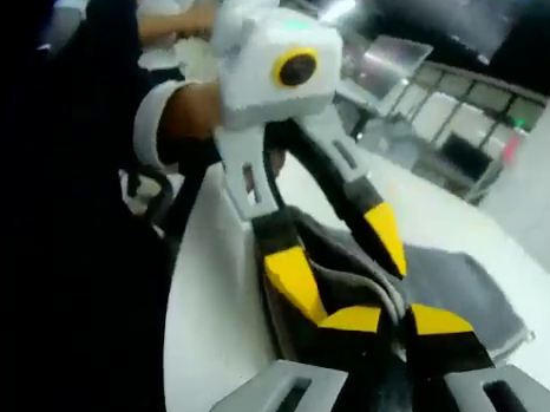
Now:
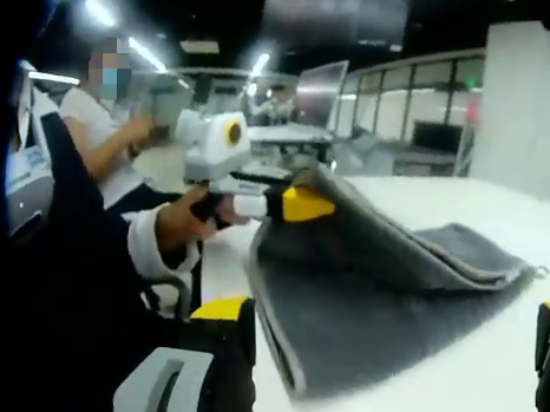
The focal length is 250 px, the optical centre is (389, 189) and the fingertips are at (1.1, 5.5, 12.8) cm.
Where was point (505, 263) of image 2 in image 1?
[514, 323]
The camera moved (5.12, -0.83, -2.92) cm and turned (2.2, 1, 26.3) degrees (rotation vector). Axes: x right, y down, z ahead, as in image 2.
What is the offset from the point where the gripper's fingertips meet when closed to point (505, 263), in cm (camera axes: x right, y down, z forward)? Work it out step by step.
Same point in image 1: (514, 323)
Lens distortion: too large to triangulate
Depth by eye ~ 29.2 cm
Right of the camera ~ 15.2 cm
Down from the camera ~ 9.8 cm
From the fingertips = (right, down, depth) - fingertips = (15.2, 9.8, 29.2) - (1.1, 5.5, 12.8) = (14.1, 4.3, 16.4) cm
Between the fingers? no
